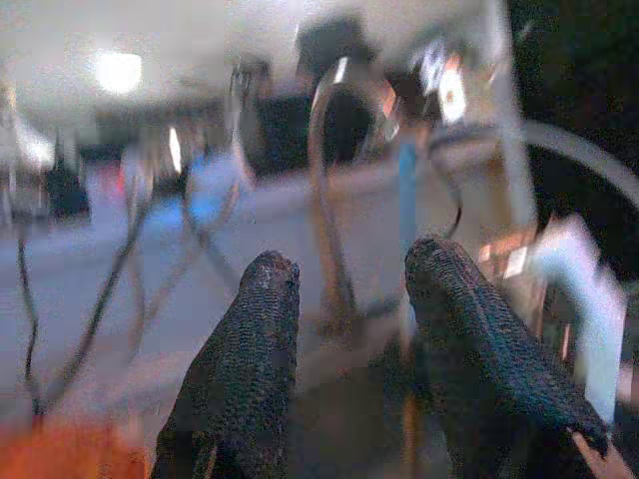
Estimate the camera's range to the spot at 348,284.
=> Depth: 21.9 in.
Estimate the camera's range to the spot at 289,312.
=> Depth: 3.2 in.
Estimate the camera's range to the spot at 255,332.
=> Depth: 2.7 in.
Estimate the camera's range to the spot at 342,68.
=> Depth: 15.6 in.
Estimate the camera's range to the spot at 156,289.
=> Depth: 19.3 in.
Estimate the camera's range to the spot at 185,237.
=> Depth: 19.5 in.
